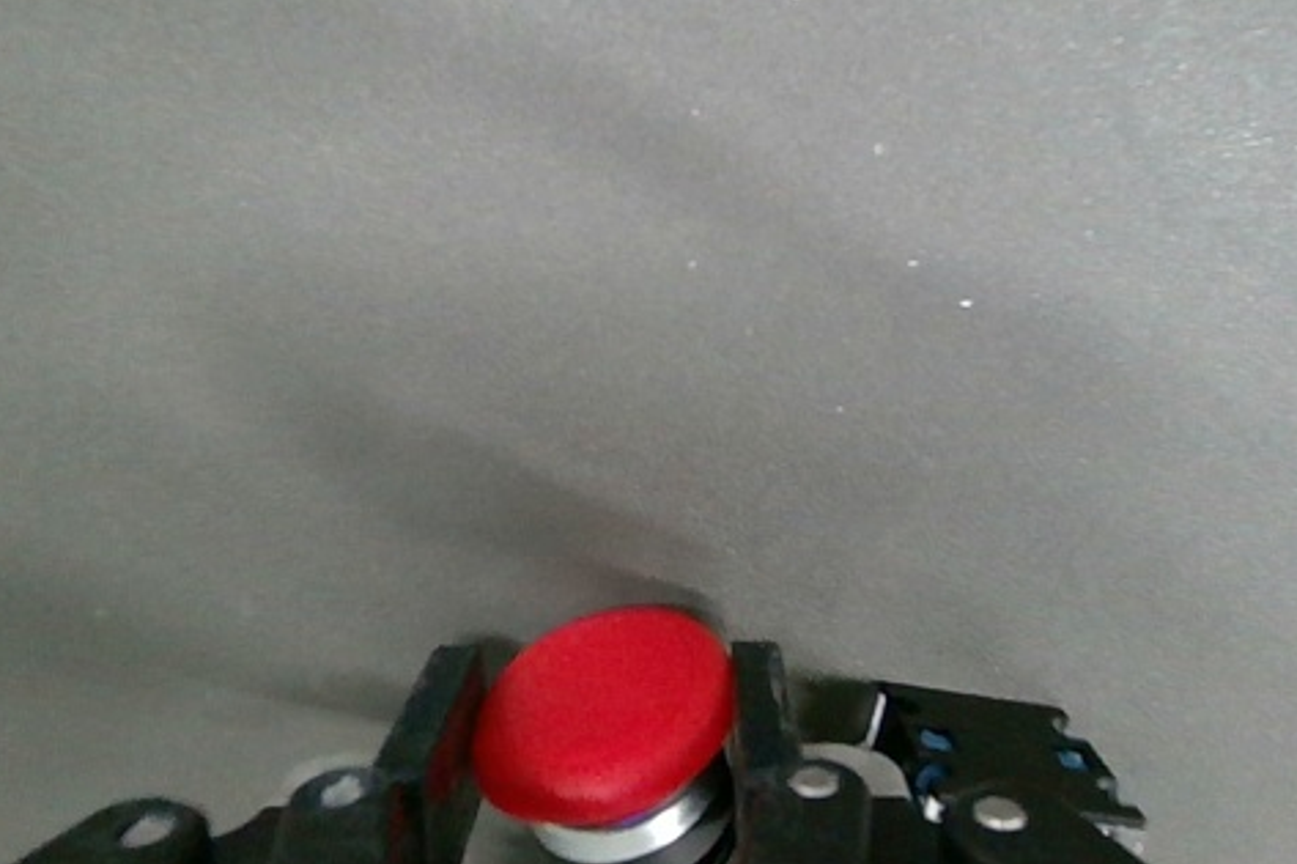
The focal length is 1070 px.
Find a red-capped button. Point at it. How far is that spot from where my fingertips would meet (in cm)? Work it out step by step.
Where the fingertips would meet: at (608, 751), depth ≈ 16.4 cm
Red-capped button: at (607, 714), depth ≈ 13.8 cm
Forward = object depth - fingertip depth = 13.8 - 16.4 = -2.6 cm
Right of the fingertips ≈ 0.2 cm
Down from the fingertips ≈ -1.5 cm
Straight-line distance = sqrt(forward^2 + right^2 + down^2) = sqrt((-2.6)^2 + 0.2^2 + (-1.5)^2) = 3.0 cm
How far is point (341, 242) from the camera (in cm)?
14.3
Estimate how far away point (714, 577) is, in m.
0.16
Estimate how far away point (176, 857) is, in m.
0.11
